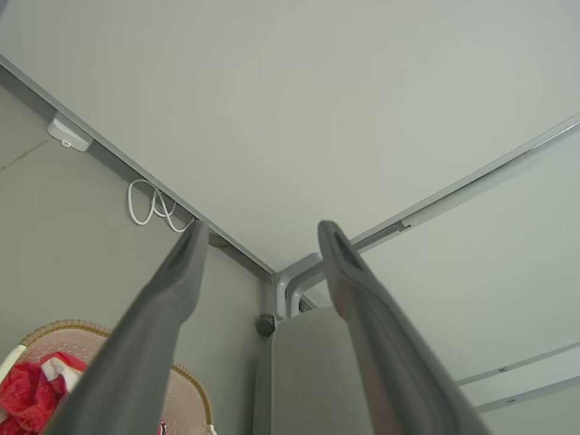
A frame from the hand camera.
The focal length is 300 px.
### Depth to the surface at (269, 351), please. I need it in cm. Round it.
Around 72 centimeters

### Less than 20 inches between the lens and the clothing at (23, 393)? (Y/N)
Y

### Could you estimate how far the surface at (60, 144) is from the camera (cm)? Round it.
Around 64 centimeters

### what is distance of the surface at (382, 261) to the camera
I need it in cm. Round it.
Around 96 centimeters

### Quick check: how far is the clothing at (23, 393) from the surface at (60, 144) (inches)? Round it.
Around 21 inches

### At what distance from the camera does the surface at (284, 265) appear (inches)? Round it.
Around 38 inches

